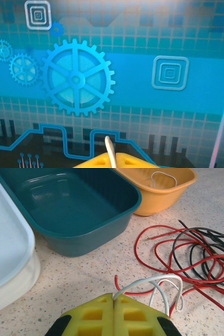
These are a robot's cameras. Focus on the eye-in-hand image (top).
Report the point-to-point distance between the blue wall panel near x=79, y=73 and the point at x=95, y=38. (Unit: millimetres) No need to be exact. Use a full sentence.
The distance separating the blue wall panel near x=79, y=73 and the point at x=95, y=38 is roughly 137 mm.

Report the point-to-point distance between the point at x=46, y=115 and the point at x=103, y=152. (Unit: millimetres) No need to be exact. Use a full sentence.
The distance separating the point at x=46, y=115 and the point at x=103, y=152 is roughly 276 mm.

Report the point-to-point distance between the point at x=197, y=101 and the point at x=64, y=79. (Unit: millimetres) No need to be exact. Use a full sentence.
The distance separating the point at x=197, y=101 and the point at x=64, y=79 is roughly 477 mm.

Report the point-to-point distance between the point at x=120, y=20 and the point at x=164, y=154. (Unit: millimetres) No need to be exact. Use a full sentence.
The distance separating the point at x=120, y=20 and the point at x=164, y=154 is roughly 516 mm.

